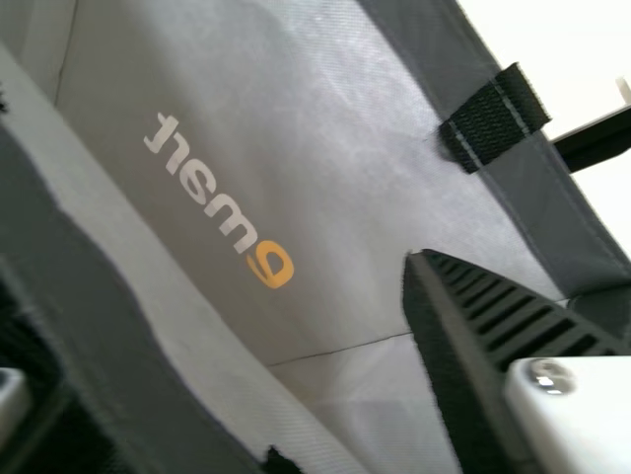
How far does point (613, 18) sit from point (498, 330) (centimetres)? Return JSON.
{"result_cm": 42.5}
Give me the range from the camera to point (498, 330). (in centimetres) Return JSON.
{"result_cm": 7.9}
Please determine how far apart point (583, 113) and point (488, 352) are. (in centimetres) Return JSON.
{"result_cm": 43.3}
From where this photo was taken, how far away is point (611, 30) (centimetres)? Return JSON.
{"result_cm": 35.9}
is point (488, 352) closer than 5 cm to the camera
Return JSON.
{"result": false}
Okay, point (508, 49) versus point (613, 18): which one's closer to the camera? Return JSON.
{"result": "point (613, 18)"}
How far are point (508, 49) and point (608, 166) from each other (centimetres)? Return JSON.
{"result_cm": 16.5}
does the camera sit more than 25 cm from point (583, 113)
Return JSON.
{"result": true}
